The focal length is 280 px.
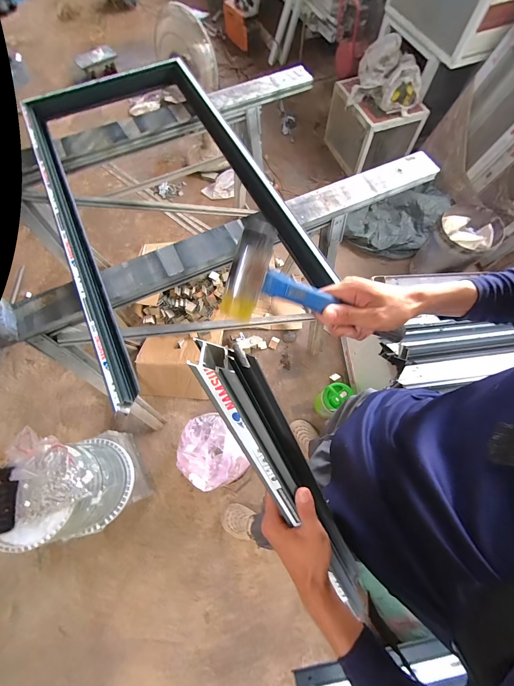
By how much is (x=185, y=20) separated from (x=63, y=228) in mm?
1248

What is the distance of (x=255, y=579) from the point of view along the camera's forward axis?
3.839 feet

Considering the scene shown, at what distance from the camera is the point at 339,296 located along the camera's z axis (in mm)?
334

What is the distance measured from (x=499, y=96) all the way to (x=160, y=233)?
1.903m

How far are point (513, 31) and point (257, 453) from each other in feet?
6.573

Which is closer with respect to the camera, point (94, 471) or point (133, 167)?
point (94, 471)

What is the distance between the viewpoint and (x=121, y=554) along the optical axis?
1199mm

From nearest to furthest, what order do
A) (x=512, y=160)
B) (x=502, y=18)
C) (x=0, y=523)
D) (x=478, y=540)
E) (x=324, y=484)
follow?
(x=478, y=540)
(x=324, y=484)
(x=0, y=523)
(x=502, y=18)
(x=512, y=160)

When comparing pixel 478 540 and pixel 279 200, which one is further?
pixel 279 200

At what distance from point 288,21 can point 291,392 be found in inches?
95.13

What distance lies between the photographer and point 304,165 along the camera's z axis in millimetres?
1841

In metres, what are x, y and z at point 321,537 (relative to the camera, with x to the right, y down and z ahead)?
(0.077, 0.232, 0.329)

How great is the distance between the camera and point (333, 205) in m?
0.834

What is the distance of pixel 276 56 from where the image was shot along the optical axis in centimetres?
198.4

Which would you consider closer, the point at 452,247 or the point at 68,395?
the point at 452,247

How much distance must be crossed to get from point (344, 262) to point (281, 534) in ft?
5.261

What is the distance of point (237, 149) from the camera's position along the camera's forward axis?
869mm

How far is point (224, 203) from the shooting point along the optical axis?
180.5 cm

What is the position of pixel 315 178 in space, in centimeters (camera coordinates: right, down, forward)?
(38.8, -109.6, 184.2)

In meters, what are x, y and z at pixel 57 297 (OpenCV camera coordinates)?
(-0.519, -0.119, 0.716)

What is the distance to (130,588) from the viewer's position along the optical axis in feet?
3.754

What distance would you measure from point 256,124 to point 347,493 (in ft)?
4.109

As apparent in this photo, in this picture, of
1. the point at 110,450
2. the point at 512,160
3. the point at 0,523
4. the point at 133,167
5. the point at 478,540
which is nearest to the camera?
the point at 478,540
